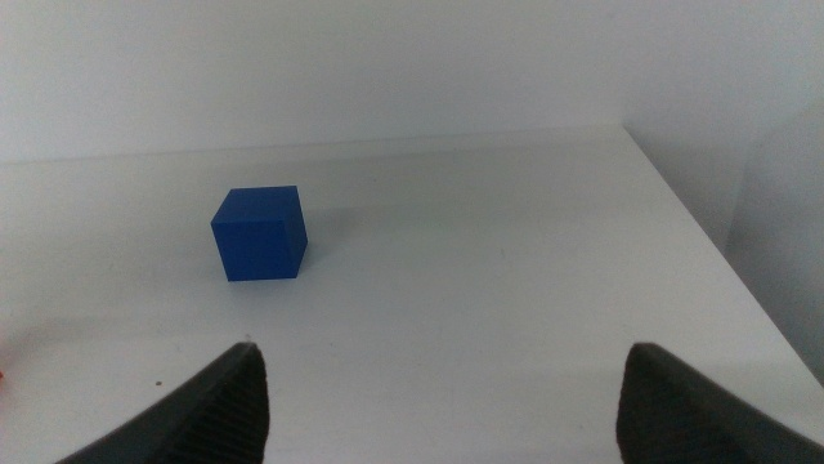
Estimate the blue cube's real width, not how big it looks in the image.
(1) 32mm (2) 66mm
(2) 66mm
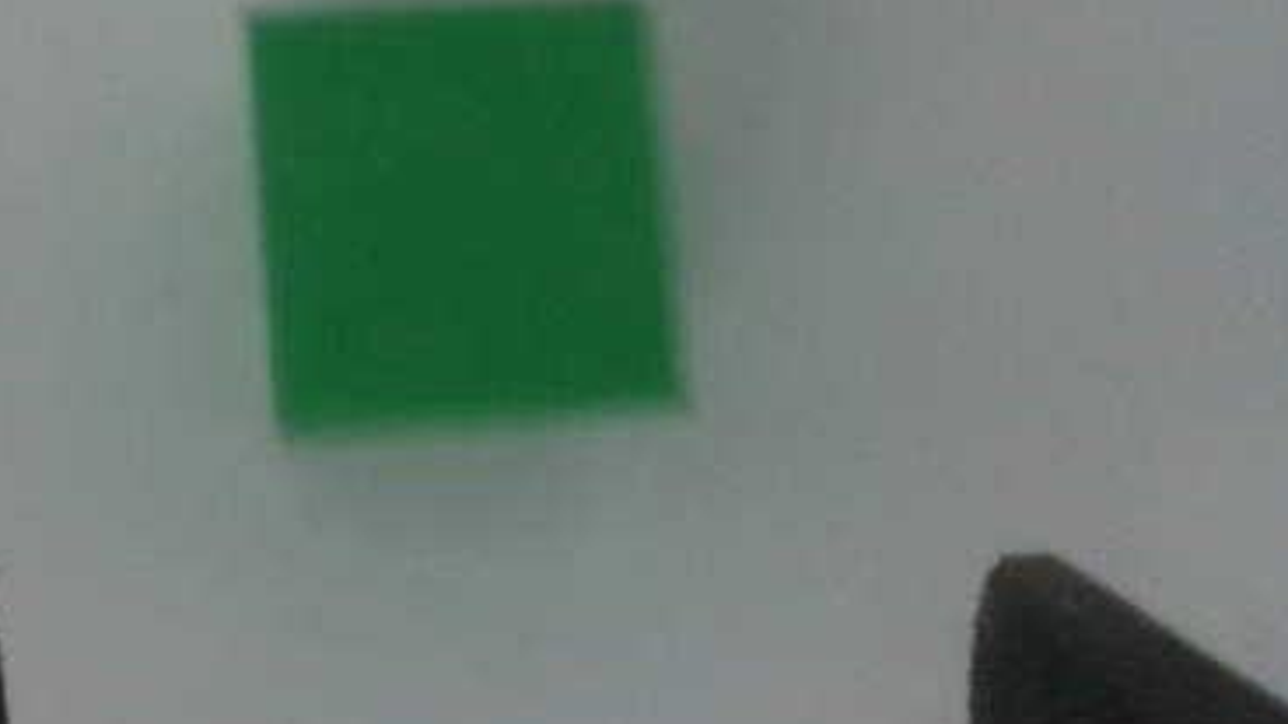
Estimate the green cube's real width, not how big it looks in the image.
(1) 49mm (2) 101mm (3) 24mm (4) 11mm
(1) 49mm
